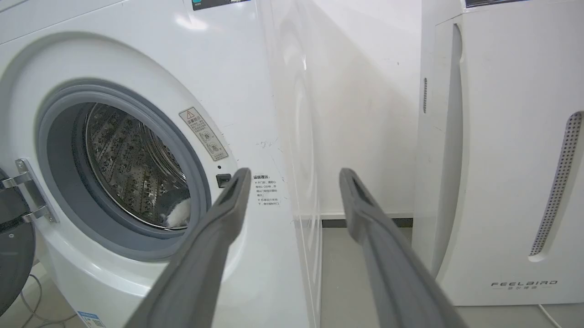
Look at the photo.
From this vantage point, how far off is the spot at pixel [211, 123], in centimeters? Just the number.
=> 30.5
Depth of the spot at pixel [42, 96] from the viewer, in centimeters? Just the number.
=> 33.9
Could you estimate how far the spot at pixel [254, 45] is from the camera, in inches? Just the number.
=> 9.6
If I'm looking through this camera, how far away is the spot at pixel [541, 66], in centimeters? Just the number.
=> 33.1
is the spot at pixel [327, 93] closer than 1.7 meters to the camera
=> yep
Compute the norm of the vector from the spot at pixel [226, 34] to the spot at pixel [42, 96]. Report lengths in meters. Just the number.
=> 0.343
